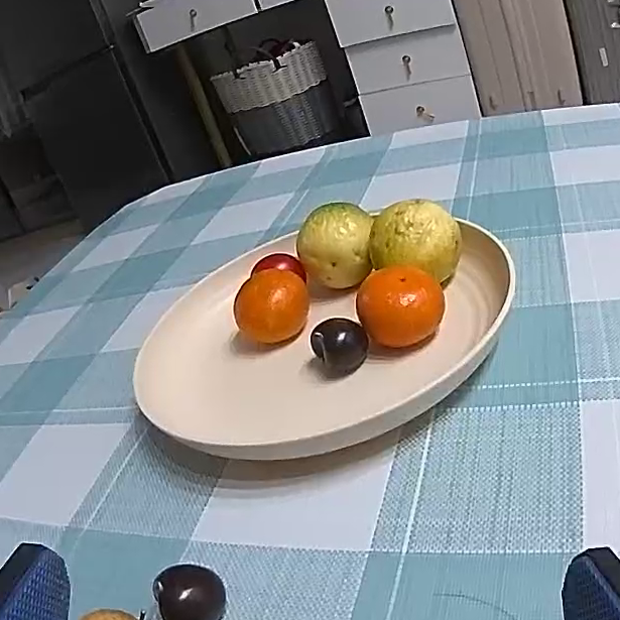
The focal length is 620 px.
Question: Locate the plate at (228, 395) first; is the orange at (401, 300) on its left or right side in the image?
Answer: right

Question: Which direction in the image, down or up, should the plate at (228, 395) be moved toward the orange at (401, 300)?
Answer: up

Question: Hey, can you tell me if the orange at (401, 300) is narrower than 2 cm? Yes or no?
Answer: no

